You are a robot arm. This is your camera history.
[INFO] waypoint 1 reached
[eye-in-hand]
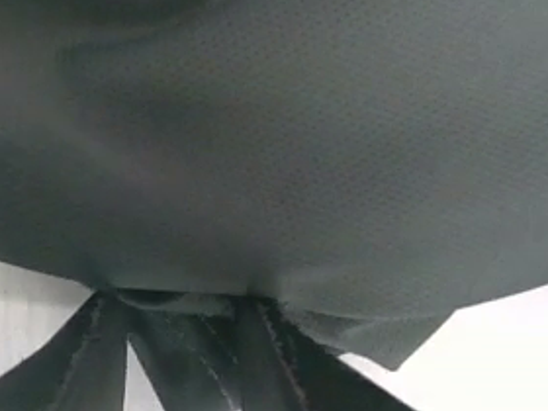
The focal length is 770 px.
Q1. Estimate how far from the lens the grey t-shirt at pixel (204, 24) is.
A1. Looking through the camera, the grey t-shirt at pixel (204, 24) is about 0.125 meters away.

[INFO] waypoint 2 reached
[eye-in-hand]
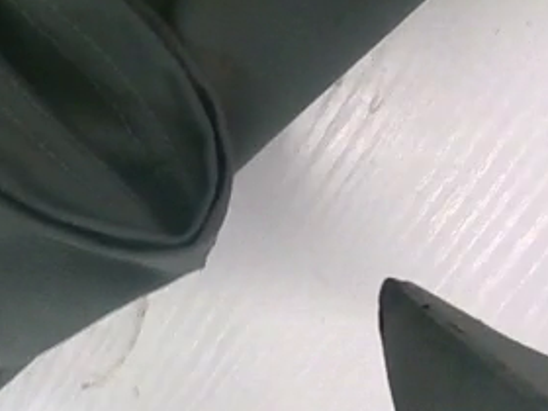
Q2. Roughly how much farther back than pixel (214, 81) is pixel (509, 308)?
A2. Depth-wise, pixel (509, 308) exceeds pixel (214, 81) by 0.045 meters.

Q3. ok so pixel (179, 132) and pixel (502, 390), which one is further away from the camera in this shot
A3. Ranking pixel (179, 132) and pixel (502, 390) by depth, the farther comes out as pixel (179, 132).

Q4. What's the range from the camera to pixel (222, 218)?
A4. The scene depth at pixel (222, 218) is 0.188 meters.

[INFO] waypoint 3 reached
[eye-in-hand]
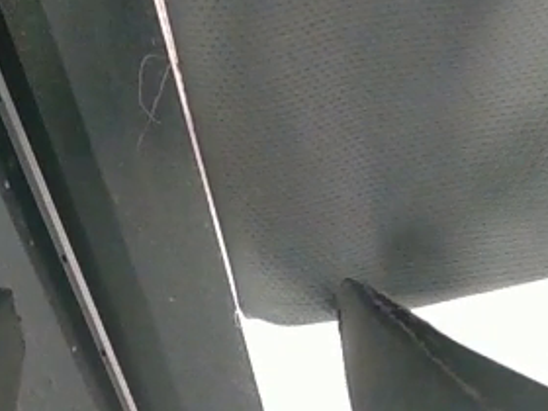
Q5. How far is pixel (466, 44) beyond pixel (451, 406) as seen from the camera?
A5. The additional distance from the camera to pixel (466, 44), beyond pixel (451, 406), is 0.055 meters.

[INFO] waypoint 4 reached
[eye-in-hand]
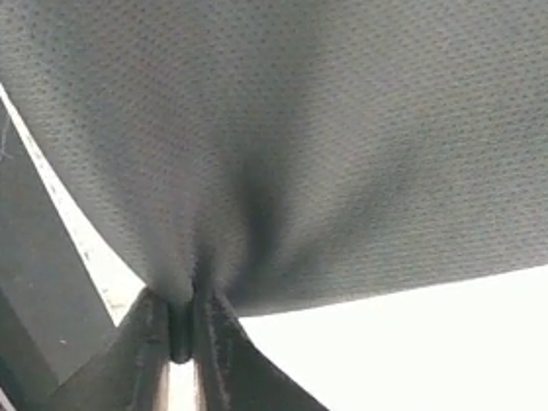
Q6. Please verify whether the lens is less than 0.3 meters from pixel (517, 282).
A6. yes

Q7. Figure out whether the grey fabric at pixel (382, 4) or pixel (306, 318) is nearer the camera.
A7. Between pixel (306, 318) and the grey fabric at pixel (382, 4), the one that comes first in depth is the grey fabric at pixel (382, 4).

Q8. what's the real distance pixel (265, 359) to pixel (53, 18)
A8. The 3D distance between pixel (265, 359) and pixel (53, 18) comes to 0.057 meters.

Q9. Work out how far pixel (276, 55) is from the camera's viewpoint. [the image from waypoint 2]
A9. From the lens, pixel (276, 55) is about 0.181 meters away.

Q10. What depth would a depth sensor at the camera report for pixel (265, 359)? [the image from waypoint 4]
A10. Pixel (265, 359) lies at roughly 0.103 meters from the camera.

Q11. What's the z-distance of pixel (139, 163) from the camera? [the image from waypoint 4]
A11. Measured from the camera, pixel (139, 163) is 0.125 meters away.

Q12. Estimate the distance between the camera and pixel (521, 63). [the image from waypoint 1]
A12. The camera's distance to pixel (521, 63) comes out to 0.133 meters.

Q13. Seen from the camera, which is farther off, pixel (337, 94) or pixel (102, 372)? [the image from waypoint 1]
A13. Of pixel (337, 94) and pixel (102, 372), the more remote from the camera is pixel (337, 94).

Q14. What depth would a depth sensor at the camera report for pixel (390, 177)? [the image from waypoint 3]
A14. Measured from the camera, pixel (390, 177) is 0.160 meters away.

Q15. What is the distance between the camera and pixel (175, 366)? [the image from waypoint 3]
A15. Measured from the camera, pixel (175, 366) is 0.190 meters away.

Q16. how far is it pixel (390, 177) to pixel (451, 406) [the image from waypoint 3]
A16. In the real scene, pixel (390, 177) and pixel (451, 406) are separated by 0.076 meters, point to point.

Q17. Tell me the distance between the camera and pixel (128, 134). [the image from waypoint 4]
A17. The camera is separated from pixel (128, 134) by 0.121 meters.

